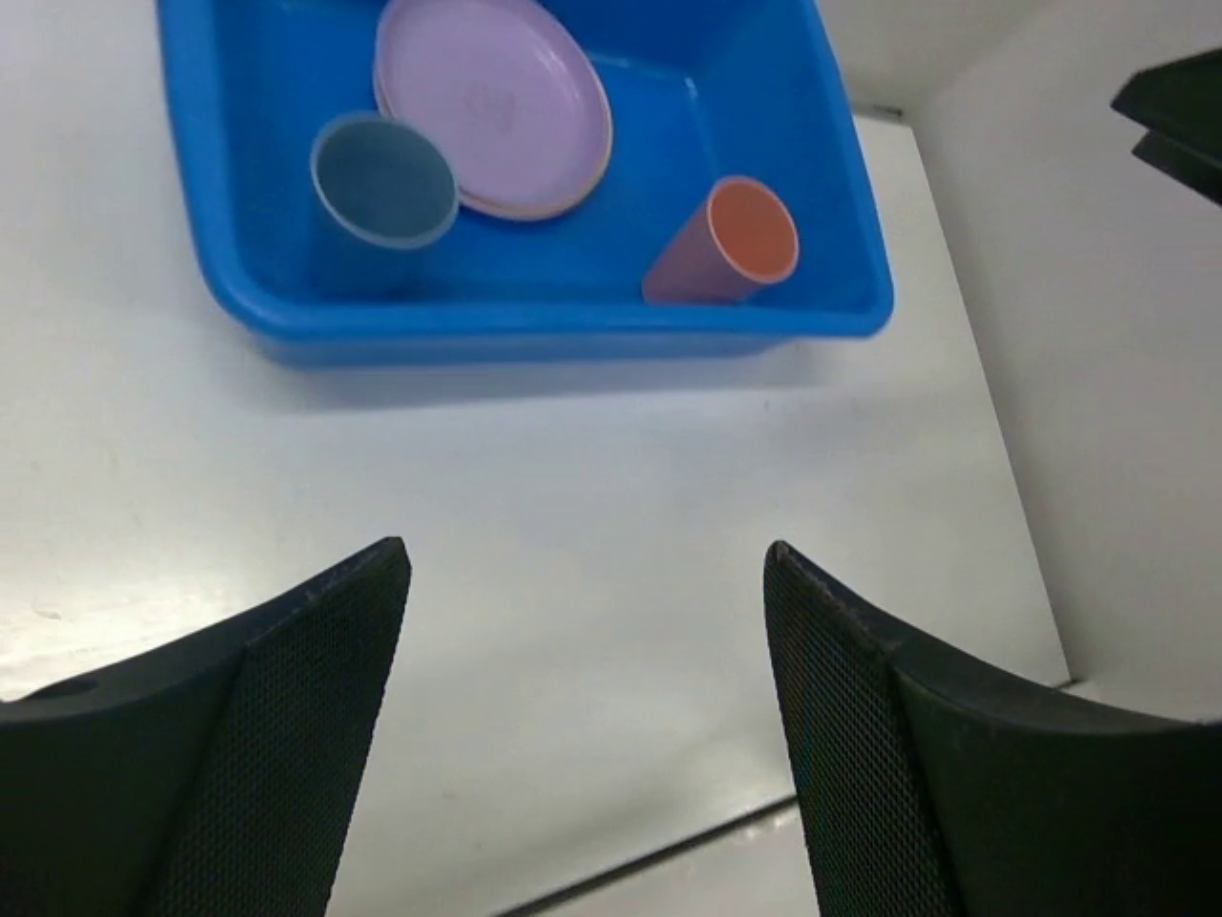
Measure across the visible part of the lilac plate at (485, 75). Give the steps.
True size ~ 19.1 cm
Edges: (388, 109), (608, 109)
Size in the image = 608 - 388 = 220 px
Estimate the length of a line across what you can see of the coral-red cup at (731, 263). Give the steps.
True size ~ 8.0 cm
Edges: (683, 225), (761, 287)
Size in the image = sqrt((761 - 683)**2 + (287 - 225)**2) = 100 px
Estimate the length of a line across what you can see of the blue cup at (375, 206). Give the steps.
True size ~ 8.3 cm
Edges: (315, 205), (456, 208)
Size in the image = sqrt((456 - 315)**2 + (208 - 205)**2) = 141 px
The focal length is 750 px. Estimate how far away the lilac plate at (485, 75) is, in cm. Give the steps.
Depth = focal length * true size / size in the image = 750 * 19.1 / 220 = 65.1 cm
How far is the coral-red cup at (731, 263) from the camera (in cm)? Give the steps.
Depth = focal length * true size / size in the image = 750 * 8.0 / 100 = 60.0 cm
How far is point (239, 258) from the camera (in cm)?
38.5
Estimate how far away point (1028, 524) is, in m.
0.883
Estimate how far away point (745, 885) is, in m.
0.583
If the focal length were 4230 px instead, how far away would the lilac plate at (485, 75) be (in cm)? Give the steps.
Depth = focal length * true size / size in the image = 4230 * 19.1 / 220 = 367.2 cm
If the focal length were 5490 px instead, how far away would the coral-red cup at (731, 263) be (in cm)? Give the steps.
Depth = focal length * true size / size in the image = 5490 * 8.0 / 100 = 439.2 cm
